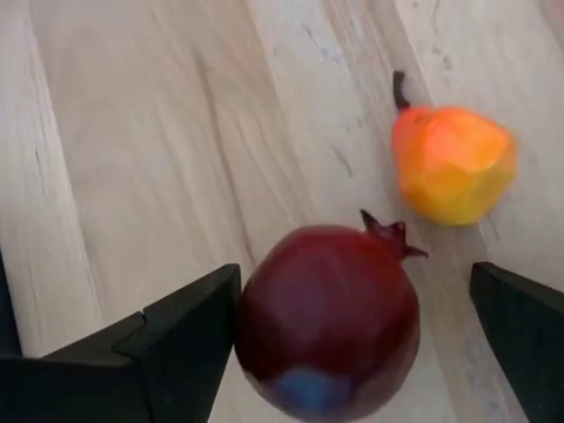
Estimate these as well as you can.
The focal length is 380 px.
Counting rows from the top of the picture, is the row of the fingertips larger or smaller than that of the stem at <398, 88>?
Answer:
Larger
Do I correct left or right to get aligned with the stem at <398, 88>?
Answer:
right
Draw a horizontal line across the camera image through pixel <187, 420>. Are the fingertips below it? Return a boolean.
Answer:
False
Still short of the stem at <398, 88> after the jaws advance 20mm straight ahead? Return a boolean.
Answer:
True
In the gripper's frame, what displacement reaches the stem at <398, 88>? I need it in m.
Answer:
0.014 to the right, 0.050 up, 0.030 forward
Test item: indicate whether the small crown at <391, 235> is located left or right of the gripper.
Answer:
right
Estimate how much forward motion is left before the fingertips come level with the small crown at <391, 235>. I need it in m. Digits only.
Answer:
0.011
